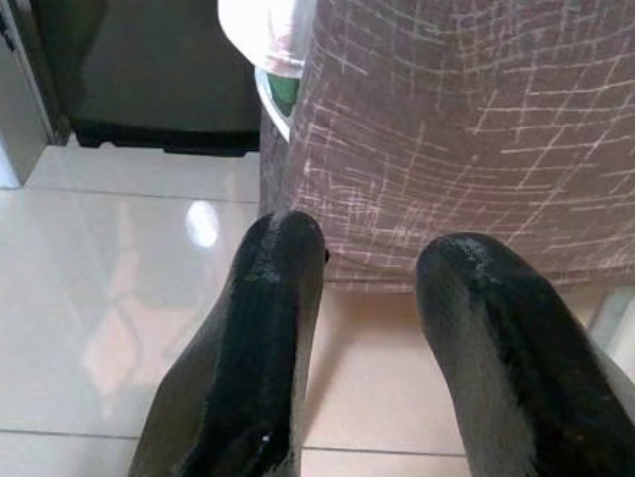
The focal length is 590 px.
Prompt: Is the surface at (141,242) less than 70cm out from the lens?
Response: No

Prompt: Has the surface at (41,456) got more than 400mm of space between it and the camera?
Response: Yes

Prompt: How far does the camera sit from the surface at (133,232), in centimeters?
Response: 93.3cm

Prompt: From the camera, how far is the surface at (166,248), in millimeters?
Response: 917mm

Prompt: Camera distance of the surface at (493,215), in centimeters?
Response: 42.1cm

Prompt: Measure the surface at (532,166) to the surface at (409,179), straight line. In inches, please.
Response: 3.1in

